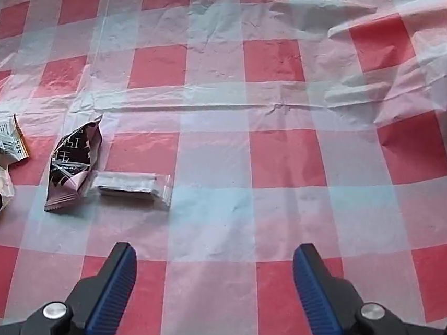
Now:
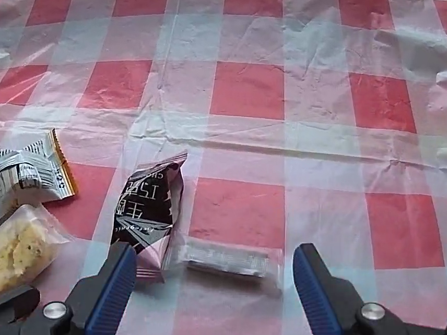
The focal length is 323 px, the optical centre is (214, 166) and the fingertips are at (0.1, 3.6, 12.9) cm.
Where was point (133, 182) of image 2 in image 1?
[64, 139]
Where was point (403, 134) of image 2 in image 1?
[290, 83]
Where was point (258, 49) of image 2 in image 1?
[167, 34]
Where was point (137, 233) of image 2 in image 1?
[63, 172]
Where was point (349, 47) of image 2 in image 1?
[245, 20]
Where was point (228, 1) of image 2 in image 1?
out of view
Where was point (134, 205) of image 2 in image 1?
[63, 153]
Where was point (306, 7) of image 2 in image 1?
out of view
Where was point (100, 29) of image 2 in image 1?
[49, 36]
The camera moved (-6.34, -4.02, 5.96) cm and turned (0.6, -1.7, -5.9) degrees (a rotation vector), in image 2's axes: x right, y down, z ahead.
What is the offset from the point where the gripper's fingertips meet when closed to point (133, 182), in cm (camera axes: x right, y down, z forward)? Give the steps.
Same point in image 1: (64, 139)
Lens distortion: too large to triangulate
Depth ~ 18.0 cm
Right of the camera = (x - centre x) * depth / focal length = (133 - 214) * 18.0 / 323 = -4.5 cm
Down from the camera = (y - centre y) * depth / focal length = (182 - 166) * 18.0 / 323 = 0.9 cm
Offset = (right, down, depth) - fingertips = (-4.5, 0.9, 18.0) - (0.1, 3.6, 12.9) = (-4.6, -2.7, 5.1) cm
If I closed now, would that point be between the fingertips? no
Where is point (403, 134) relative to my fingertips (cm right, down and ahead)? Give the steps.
Same point in image 1: (290, 83)
Lens distortion: too large to triangulate
Depth ~ 22.4 cm
Right of the camera ~ 15.0 cm
Down from the camera ~ -2.5 cm
Offset = (right, down, depth) - fingertips = (15.0, -2.5, 22.4) - (0.1, 3.6, 12.9) = (14.9, -6.1, 9.5) cm
If I closed now, would that point be between the fingertips? no
